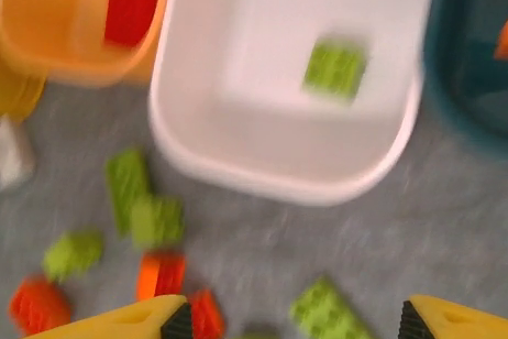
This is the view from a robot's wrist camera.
Operator: In relation to the red brick at (133,2), is the green brick at (334,68) right or left in the image?
Robot: right
Operator: Is the red brick at (133,2) located up or down from the green brick at (334,68), as seen in the picture?
Robot: up
